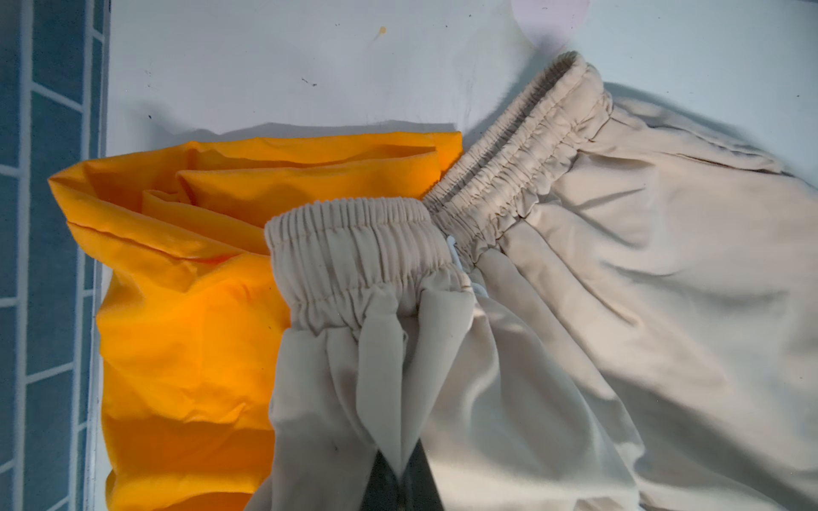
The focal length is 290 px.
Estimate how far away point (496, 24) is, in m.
0.203
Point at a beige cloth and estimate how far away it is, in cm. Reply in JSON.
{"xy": [620, 384], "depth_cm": 18.8}
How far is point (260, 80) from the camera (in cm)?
21.2
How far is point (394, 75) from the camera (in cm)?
20.8
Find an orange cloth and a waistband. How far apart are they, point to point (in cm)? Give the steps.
Orange cloth: at (168, 213), depth ≈ 17.4 cm
Waistband: at (487, 192), depth ≈ 18.8 cm
Gap in the image plane ≈ 19.8 cm
Depth gap = 18.8 - 17.4 = 1.4 cm
Distance = sqrt(gap in the image plane^2 + depth gap^2) = sqrt(19.8^2 + 1.4^2) = 19.8 cm
